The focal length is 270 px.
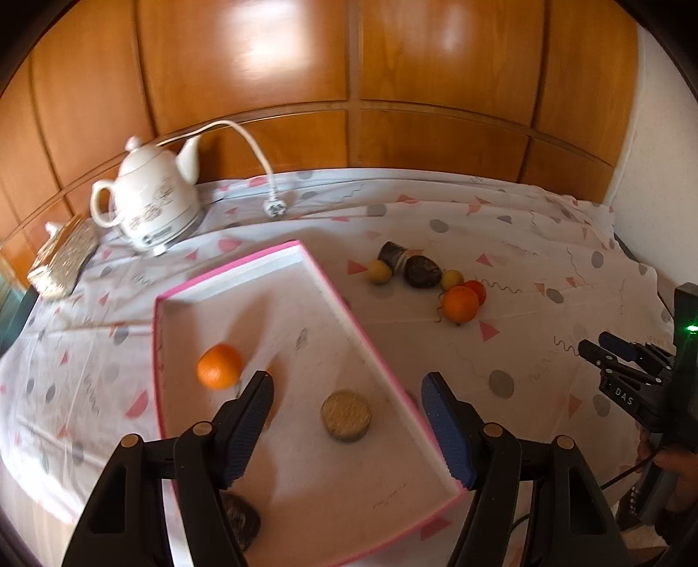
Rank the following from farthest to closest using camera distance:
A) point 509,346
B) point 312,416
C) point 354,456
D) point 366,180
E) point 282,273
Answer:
point 366,180 → point 282,273 → point 509,346 → point 312,416 → point 354,456

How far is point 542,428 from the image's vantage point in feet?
0.591

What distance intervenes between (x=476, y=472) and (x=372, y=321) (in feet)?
0.693

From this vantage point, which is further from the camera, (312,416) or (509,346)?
(509,346)

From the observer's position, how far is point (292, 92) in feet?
1.120

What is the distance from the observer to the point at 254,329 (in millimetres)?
256

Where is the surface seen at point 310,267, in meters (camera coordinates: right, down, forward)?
(-0.039, -0.040, 0.290)

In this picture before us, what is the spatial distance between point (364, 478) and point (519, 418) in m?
0.148

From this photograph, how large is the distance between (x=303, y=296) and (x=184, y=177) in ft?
0.968

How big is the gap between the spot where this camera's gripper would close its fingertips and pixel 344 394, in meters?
0.061

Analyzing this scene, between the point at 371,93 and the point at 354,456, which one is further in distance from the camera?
the point at 371,93

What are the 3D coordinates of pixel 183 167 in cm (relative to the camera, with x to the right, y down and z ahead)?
(-26.0, -21.9, 33.0)

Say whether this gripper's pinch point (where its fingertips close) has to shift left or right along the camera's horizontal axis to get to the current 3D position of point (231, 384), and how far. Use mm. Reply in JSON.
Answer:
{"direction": "left", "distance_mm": 97}

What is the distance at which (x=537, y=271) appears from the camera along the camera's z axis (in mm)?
326

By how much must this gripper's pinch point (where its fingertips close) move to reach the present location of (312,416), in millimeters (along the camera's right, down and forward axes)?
(-27, 55, 70)

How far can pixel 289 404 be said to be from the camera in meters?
0.207

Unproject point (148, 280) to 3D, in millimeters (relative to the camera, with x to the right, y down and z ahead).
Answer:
(-291, -34, 316)

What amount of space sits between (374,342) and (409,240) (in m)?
0.174

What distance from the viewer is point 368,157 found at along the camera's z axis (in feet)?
1.474

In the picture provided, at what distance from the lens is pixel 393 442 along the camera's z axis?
0.185 meters

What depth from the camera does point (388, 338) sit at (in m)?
0.253

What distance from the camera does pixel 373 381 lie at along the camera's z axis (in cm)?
21.9

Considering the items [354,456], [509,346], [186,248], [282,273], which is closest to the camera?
[354,456]

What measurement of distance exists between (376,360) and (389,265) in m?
0.129

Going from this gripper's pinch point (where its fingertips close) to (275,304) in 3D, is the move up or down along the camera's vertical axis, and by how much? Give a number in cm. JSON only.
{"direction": "up", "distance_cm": 3.4}

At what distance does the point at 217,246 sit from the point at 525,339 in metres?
0.408
